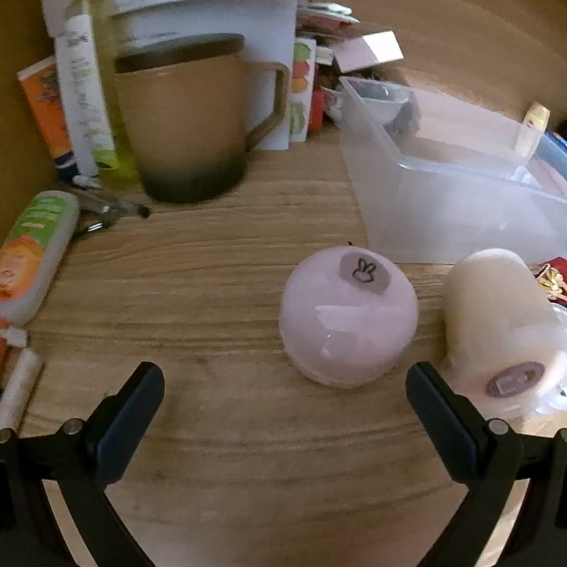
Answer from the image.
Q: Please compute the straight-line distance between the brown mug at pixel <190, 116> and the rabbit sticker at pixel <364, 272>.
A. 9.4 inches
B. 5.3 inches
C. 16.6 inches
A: B.
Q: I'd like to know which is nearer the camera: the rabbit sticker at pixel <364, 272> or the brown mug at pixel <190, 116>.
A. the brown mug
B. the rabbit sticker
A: B.
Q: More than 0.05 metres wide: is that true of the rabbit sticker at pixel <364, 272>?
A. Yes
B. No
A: B.
